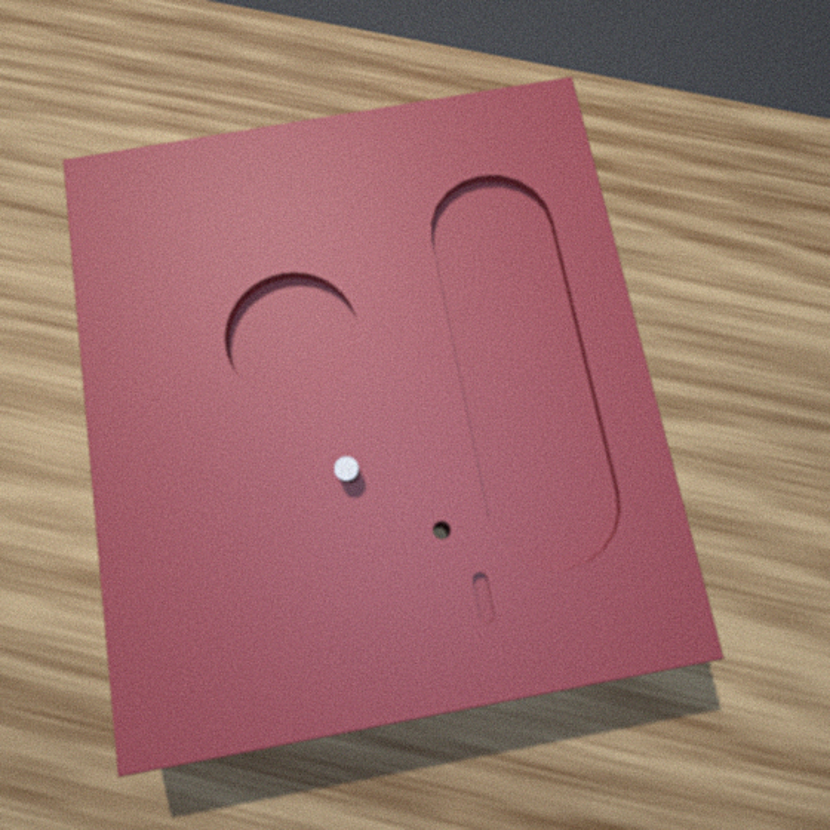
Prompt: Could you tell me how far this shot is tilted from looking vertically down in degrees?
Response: 13°

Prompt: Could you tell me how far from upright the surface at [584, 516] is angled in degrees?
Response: 90°

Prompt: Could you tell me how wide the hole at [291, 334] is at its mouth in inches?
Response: 2 inches

